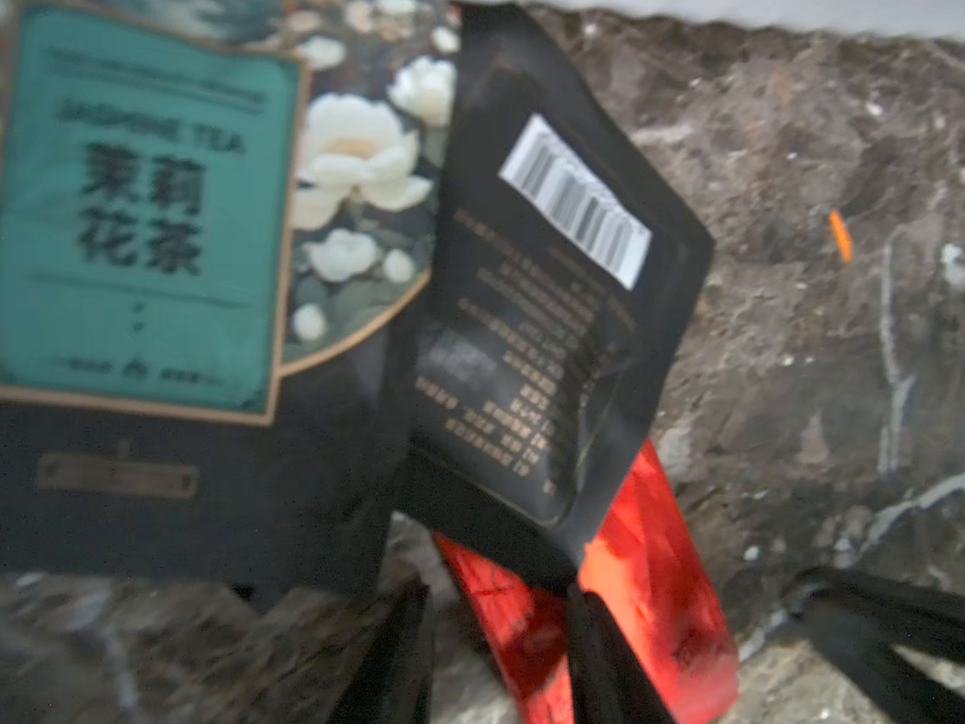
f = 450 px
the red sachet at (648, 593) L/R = right
